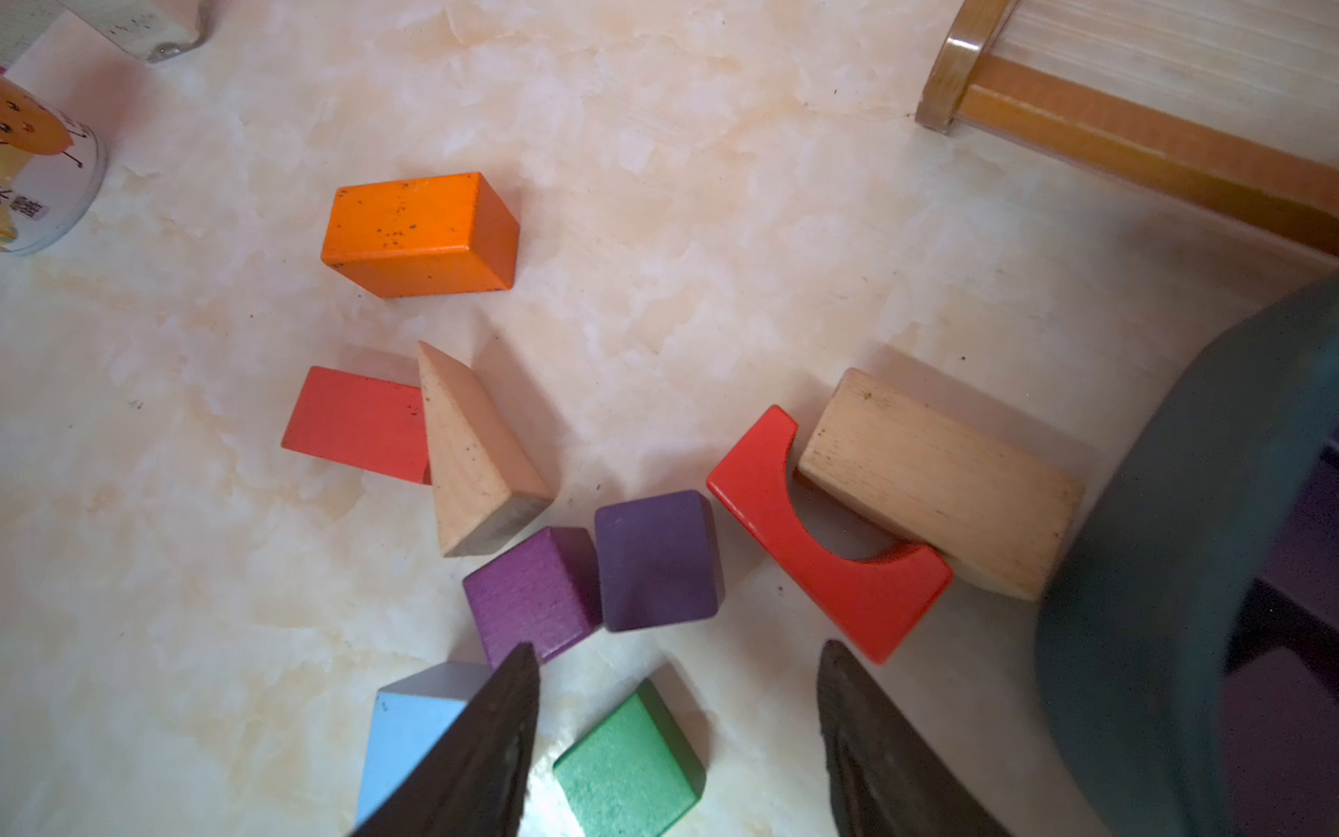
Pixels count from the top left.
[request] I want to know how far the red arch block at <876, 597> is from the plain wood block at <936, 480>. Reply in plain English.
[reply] Straight-line distance, the red arch block at <876, 597> to the plain wood block at <936, 480>: 1.2 inches.
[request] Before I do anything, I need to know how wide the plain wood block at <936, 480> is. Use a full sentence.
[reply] The width across the plain wood block at <936, 480> works out to 1.2 inches.
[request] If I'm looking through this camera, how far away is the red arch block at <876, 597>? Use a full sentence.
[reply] The photo places the red arch block at <876, 597> at a depth of 4.4 inches.
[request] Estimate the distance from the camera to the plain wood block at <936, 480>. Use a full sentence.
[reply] From where the picture was taken, the plain wood block at <936, 480> is about 4.6 inches away.
